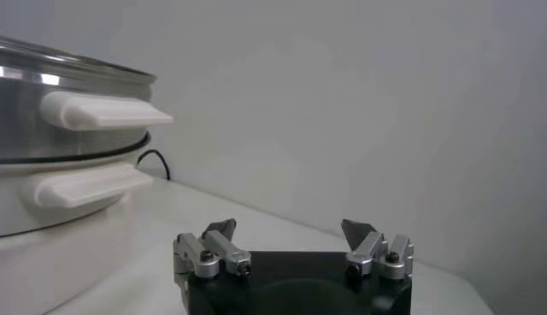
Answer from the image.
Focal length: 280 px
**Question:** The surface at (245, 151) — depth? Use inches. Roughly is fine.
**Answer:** Around 22 inches

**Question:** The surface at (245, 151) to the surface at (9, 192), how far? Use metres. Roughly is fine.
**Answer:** Around 0.40 metres

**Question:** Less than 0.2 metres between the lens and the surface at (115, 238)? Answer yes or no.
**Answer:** No

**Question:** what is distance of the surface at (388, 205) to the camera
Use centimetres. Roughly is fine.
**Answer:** Around 52 centimetres

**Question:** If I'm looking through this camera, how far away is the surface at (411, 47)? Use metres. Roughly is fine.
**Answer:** Around 0.46 metres

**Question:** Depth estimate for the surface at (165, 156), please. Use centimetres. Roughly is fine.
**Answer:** Around 61 centimetres

